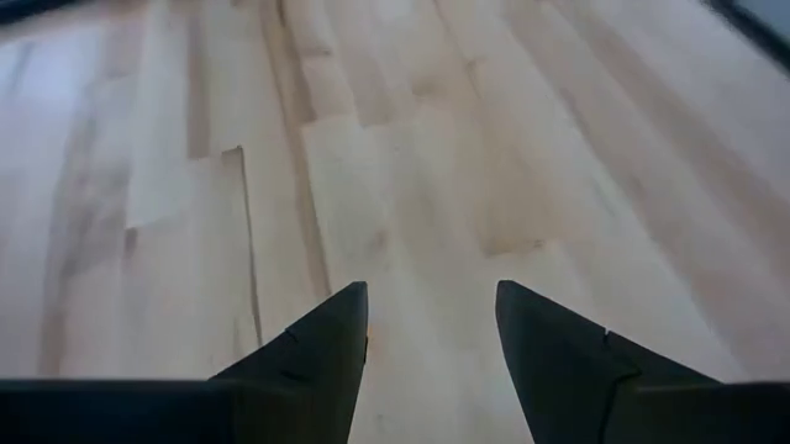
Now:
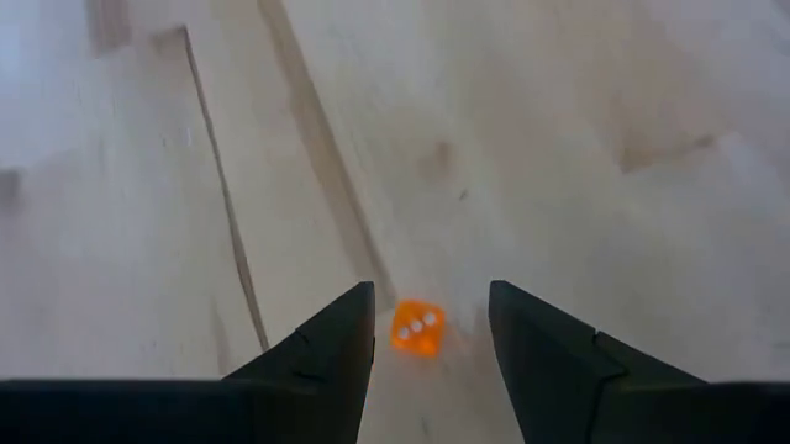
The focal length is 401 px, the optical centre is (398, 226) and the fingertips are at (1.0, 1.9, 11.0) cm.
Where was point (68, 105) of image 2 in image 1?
[169, 191]
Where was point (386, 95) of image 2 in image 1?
[354, 199]
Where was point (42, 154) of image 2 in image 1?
[152, 219]
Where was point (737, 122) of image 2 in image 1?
[560, 233]
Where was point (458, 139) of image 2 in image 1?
[391, 228]
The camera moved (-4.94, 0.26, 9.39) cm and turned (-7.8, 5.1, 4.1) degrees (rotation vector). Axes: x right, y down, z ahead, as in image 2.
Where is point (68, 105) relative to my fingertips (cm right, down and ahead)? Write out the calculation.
In image 1: (169, 191)
Lens distortion: small
Corrected for the turn = (169, 191) rotated by (7.8, -5.1, -4.1) degrees = (110, 151)
Shift in y = 151 - 105 = 46 px
Pixels from centre = 151 - 226 = -75 px
Depth = (focal length * move down - pixels from centre * move ahead) / shift = (401 * 0.26 - (-75) * 9.39) / 46 = (104.26 - (-704.25)) / 46 = 808.51 / 46 = 17.6 cm
Right of the camera: about -14.7 cm
Down from the camera: about -5.4 cm
From the fingertips = (right, down, depth) - fingertips = (-14.7, -5.4, 17.6) - (1.0, 1.9, 11.0) = (-15.7, -7.3, 6.6) cm
If I closed now, would that point be between the fingertips? no
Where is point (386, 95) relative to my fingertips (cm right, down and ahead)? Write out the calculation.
In image 1: (354, 199)
Lens distortion: small
Corrected for the turn = (354, 199) rotated by (7.8, -5.1, -4.1) degrees = (312, 147)
Shift in x = 312 - 386 = -74 px
Pixels from centre = 312 - 398 = -86 px
Depth = (focal length * move right - pixels from centre * move ahead) / shift = (401 * (-4.94) - (-86) * 9.39) / (-74) = (-1980.94 - (-807.54)) / (-74) = -1173.4 / (-74) = 15.9 cm
Right of the camera = (x - centre x) * depth / focal length = (386 - 398) * 15.9 / 401 = -0.5 cm
Down from the camera = (y - centre y) * depth / focal length = (95 - 226) * 15.9 / 401 = -5.2 cm
From the fingertips = (right, down, depth) - fingertips = (-0.5, -5.2, 15.9) - (1.0, 1.9, 11.0) = (-1.5, -7.1, 4.9) cm
If I closed now, would that point be between the fingertips? no
